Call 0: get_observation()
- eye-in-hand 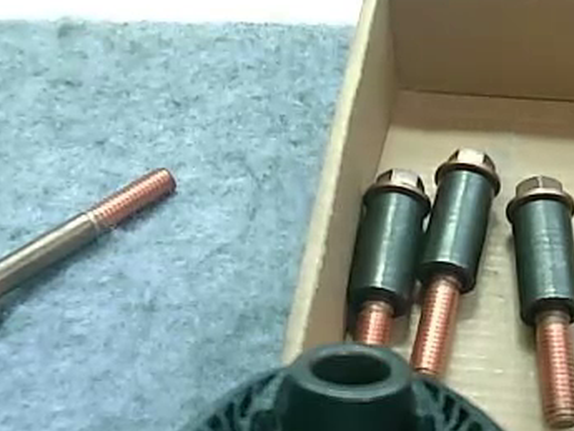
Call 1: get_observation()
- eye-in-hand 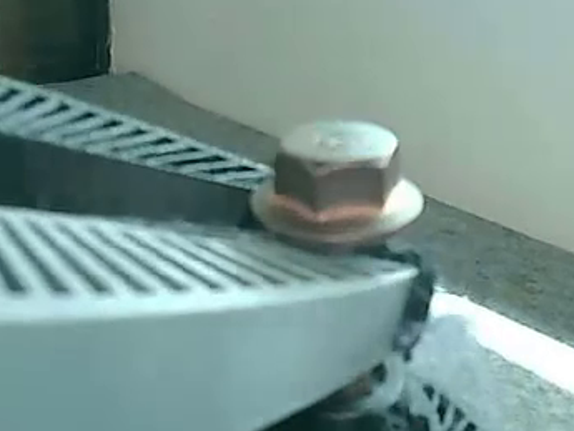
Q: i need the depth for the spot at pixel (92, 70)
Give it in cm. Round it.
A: 78 cm
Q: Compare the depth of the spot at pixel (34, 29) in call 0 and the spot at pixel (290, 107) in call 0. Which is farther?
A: the spot at pixel (34, 29) in call 0
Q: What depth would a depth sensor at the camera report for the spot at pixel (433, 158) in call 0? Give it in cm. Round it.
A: 25 cm
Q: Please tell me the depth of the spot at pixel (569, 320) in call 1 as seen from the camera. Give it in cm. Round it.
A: 41 cm
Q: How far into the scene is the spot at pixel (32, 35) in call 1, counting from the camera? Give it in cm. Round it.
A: 74 cm
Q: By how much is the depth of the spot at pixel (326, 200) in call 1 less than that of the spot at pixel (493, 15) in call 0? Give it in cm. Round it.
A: 15 cm
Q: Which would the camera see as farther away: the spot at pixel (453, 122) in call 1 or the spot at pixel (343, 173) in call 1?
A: the spot at pixel (453, 122) in call 1
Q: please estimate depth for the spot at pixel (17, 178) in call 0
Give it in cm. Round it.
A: 27 cm
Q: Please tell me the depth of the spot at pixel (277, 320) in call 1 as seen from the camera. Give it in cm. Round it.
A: 8 cm
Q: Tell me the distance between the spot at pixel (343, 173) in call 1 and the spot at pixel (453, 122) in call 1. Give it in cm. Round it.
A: 45 cm
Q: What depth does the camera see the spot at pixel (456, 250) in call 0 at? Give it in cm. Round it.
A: 21 cm
